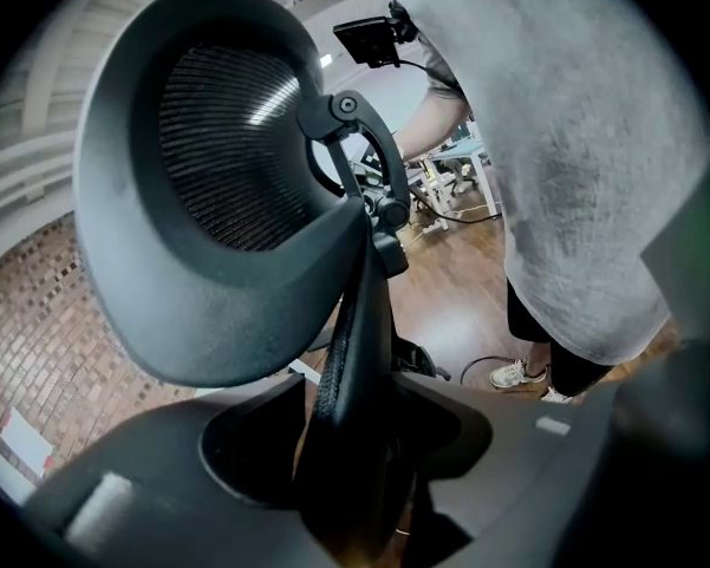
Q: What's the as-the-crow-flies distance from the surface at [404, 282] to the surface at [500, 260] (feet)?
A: 2.7 feet
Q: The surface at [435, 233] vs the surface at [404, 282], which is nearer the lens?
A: The surface at [404, 282]
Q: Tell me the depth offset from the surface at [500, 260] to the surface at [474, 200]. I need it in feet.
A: 2.6 feet
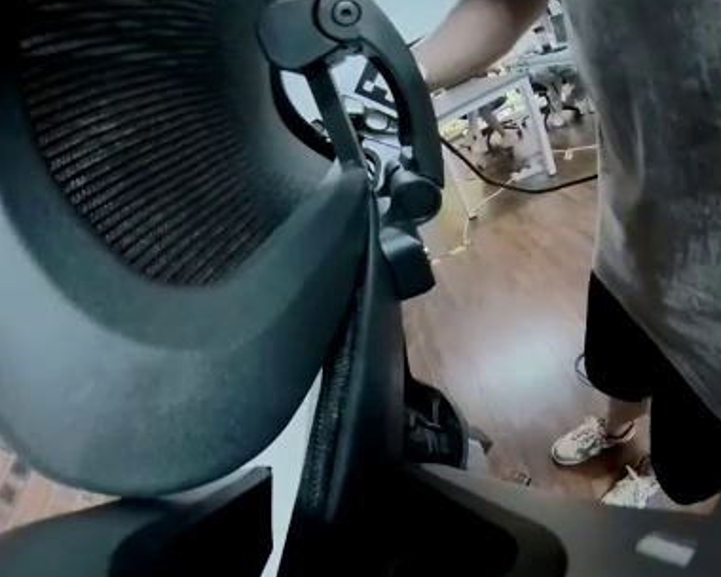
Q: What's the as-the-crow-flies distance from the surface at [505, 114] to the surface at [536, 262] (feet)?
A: 6.7 feet
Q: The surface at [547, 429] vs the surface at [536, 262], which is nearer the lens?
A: The surface at [547, 429]
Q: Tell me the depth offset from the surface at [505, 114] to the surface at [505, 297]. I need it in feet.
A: -4.0 feet
